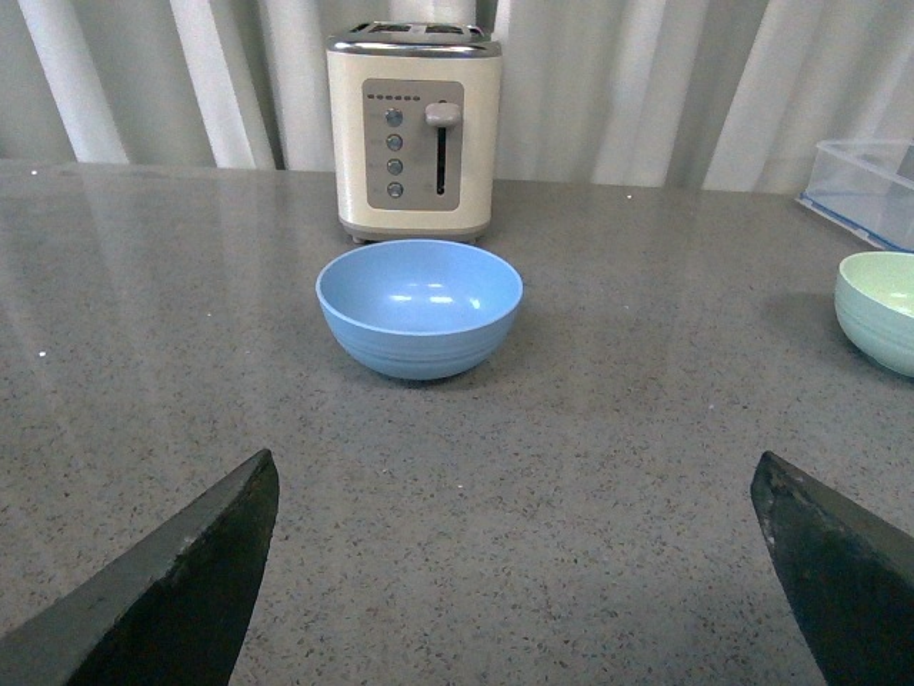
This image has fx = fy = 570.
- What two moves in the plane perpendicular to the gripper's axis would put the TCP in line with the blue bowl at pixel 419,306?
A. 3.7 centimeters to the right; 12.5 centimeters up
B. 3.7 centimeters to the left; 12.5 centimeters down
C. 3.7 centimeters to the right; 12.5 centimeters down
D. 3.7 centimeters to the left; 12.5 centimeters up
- B.
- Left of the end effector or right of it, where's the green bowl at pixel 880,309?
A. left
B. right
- B.
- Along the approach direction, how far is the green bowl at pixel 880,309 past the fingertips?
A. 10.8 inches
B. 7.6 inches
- A.
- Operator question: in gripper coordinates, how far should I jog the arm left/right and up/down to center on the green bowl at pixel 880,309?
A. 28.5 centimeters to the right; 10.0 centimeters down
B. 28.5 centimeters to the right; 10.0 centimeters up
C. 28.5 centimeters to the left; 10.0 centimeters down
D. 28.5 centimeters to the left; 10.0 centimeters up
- A.
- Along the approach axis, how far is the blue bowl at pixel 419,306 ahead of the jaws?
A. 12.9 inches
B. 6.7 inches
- A.
